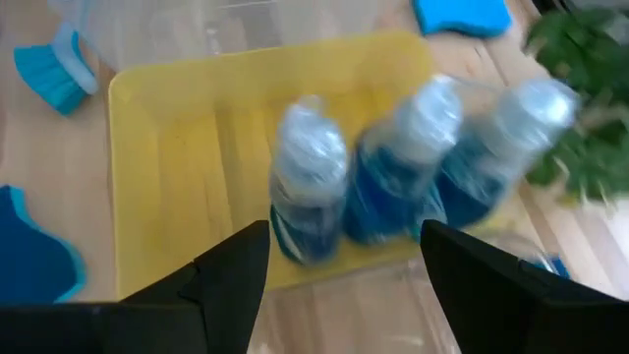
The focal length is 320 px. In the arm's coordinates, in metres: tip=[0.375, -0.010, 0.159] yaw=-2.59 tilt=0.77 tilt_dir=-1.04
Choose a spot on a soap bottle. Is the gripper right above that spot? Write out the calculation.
Soap bottle: at (309, 168)
Where the gripper would land: (330, 280)
Error right in the image ~ -0.015 m
Error up in the image ~ 0.023 m
Image right, in the arm's axes = (cos(yaw), sin(yaw)) = (cos(-2.59), sin(-2.59)) = (-0.852, -0.524)
Image up, in the arm's axes = (-sin(yaw), cos(yaw)) = (0.524, -0.852)
Move = error right * image right + error up * image up = -0.015 * (-0.852, -0.524) + 0.023 * (0.524, -0.852) = (0.025, -0.012) m
Target = tip + move = (0.375, -0.010) + (0.025, -0.012) = (0.400, -0.022) m
Distance to move = sqrt(0.025**2 + (-0.012)**2) = 0.028 m
Lined up (within 0.02 m)? 0.028 >= 0.02, so no
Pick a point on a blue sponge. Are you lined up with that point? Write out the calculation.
Blue sponge: at (477, 18)
Where the gripper would land: (330, 280)
Error right in the image ~ 0.168 m
Error up in the image ~ 0.283 m
Image right, in the arm's axes = (cos(yaw), sin(yaw)) = (cos(-2.59), sin(-2.59)) = (-0.852, -0.524)
Image up, in the arm's axes = (-sin(yaw), cos(yaw)) = (0.524, -0.852)
Move = error right * image right + error up * image up = 0.168 * (-0.852, -0.524) + 0.283 * (0.524, -0.852) = (0.005, -0.329) m
Target = tip + move = (0.375, -0.010) + (0.005, -0.329) = (0.380, -0.339) m
Distance to move = sqrt(0.005**2 + (-0.329)**2) = 0.329 m
Lined up (within 0.02 m)? 0.329 >= 0.02, so no
